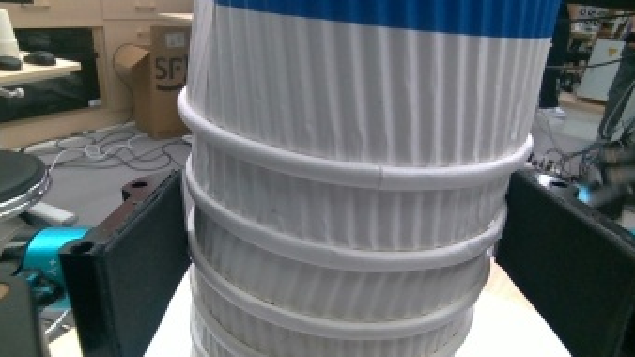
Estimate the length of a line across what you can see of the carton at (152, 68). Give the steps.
Real size ≈ 61.4 cm
Endpoints: (152, 29), (152, 136)
Apparent size = 136 - 29 = 107 px
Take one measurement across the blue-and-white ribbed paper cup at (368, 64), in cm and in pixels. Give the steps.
Real size ≈ 5.7 cm
Endpoints: (192, 64), (543, 64)
Apparent size = 543 - 192 = 351 px
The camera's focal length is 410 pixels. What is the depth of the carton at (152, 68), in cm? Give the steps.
Distance = focal length * real size / apparent size = 410 * 61.4 / 107 = 235.3 cm
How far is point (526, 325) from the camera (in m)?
0.441
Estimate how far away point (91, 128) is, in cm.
248.1
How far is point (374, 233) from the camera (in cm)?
6.3
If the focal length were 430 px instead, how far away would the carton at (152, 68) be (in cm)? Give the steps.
Distance = focal length * real size / apparent size = 430 * 61.4 / 107 = 246.7 cm
